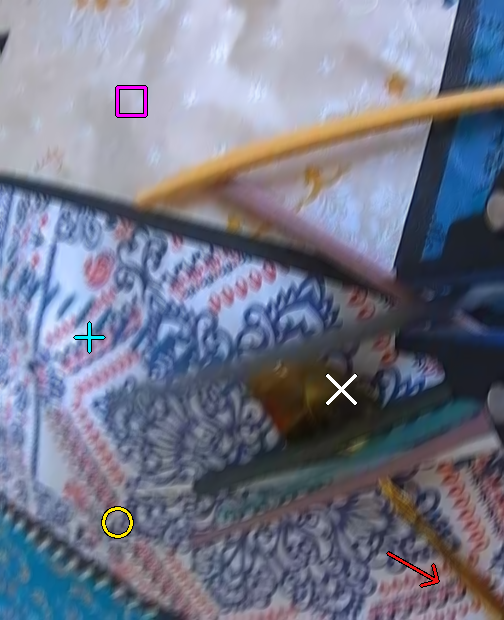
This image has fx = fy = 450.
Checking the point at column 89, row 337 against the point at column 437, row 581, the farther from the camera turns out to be the point at column 89, row 337.
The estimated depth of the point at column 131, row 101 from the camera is 6.1 inches.
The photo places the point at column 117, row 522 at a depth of 7.1 inches.
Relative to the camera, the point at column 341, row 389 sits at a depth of 5.3 inches.
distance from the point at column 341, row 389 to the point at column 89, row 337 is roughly 4.0 inches
